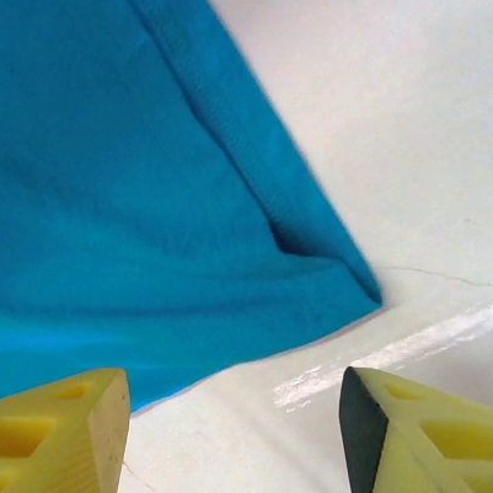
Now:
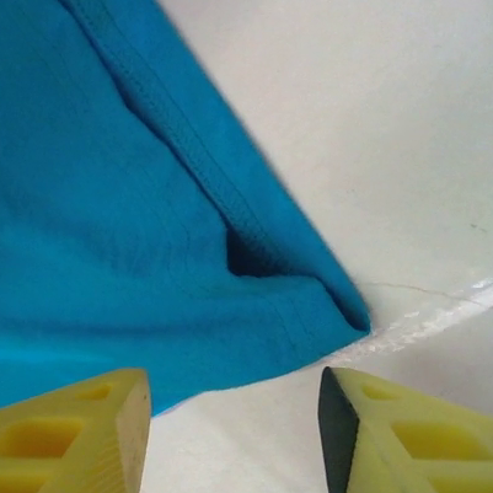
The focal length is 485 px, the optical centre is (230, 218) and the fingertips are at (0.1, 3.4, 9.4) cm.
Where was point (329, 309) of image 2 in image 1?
[351, 286]
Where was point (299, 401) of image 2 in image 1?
[316, 371]
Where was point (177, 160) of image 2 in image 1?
[230, 162]
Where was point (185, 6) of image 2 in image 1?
[251, 39]
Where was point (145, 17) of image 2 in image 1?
[218, 45]
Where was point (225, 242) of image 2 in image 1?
[265, 231]
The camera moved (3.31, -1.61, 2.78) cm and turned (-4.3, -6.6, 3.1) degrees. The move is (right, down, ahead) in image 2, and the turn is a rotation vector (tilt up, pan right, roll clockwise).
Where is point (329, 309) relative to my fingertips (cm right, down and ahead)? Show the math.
Same point in image 1: (351, 286)
Lens distortion: small
Without the rotation = (351, 286) rotated by (4.3, 6.6, -3.1) degrees = (414, 243)
Parallax in x = 414 − 329 = 85 px
Pixels from centre = 414 − 230 = 184 px
Depth = (focal length × move right − pixels from centre × move ahead) ÷ parallax = (485 × 3.31 − 184 × 2.78) ÷ 85 = (1605.35 − 511.52) ÷ 85 = 1093.83 ÷ 85 = 12.9 cm
Right of the camera = (x − centre x) × depth ÷ focal length = (329 − 230) × 12.9 ÷ 485 = 2.6 cm
Down from the camera = (y − centre y) × depth ÷ focal length = (309 − 218) × 12.9 ÷ 485 = 2.4 cm
From the fingertips = (right, down, depth) − fingertips = (2.6, 2.4, 12.9) − (0.1, 3.4, 9.4) = (2.5, -1.0, 3.5) cm
Between the fingers? no
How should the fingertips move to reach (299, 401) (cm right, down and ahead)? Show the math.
Same point in image 1: (316, 371)
Lens distortion: small
Without the rotation = (316, 371) rotated by (4.3, 6.6, -3.1) degrees = (380, 329)
Parallax in x = 380 − 299 = 81 px
Pixels from centre = 380 − 230 = 150 px
Depth = (focal length × move right − pixels from centre × move ahead) ÷ parallax = (485 × 3.31 − 150 × 2.78) ÷ 81 = (1605.35 − 417) ÷ 81 = 1188.35 ÷ 81 = 14.7 cm
Right of the camera = (x − centre x) × depth ÷ focal length = (299 − 230) × 14.7 ÷ 485 = 2.1 cm
Down from the camera = (y − centre y) × depth ÷ focal length = (401 − 218) × 14.7 ÷ 485 = 5.5 cm
From the fingertips = (right, down, depth) − fingertips = (2.1, 5.5, 14.7) − (0.1, 3.4, 9.4) = (2.0, 2.1, 5.3) cm
Between the fingers? no
